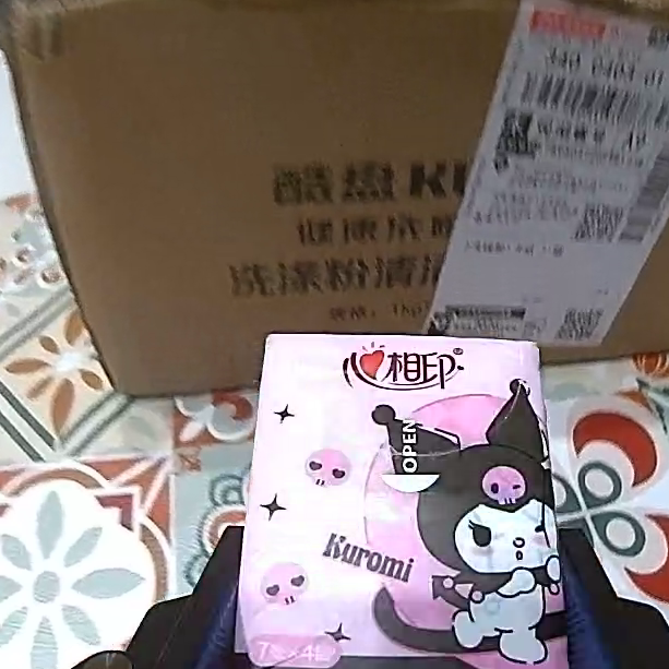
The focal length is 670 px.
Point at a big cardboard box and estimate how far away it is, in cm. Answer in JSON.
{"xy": [255, 92], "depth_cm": 15.2}
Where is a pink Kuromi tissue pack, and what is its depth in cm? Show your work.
Pixel: (401, 574)
Endpoints: (245, 533), (556, 535)
Apparent size = √((556 - 245)² + (535 - 533)²) = 311 px
True size ≈ 4.7 cm
Distance from the camera = focal length × true size / apparent size = 670 × 4.7 / 311 = 10.1 cm
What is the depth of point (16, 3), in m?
0.128
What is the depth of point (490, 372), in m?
0.115
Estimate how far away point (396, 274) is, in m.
0.208
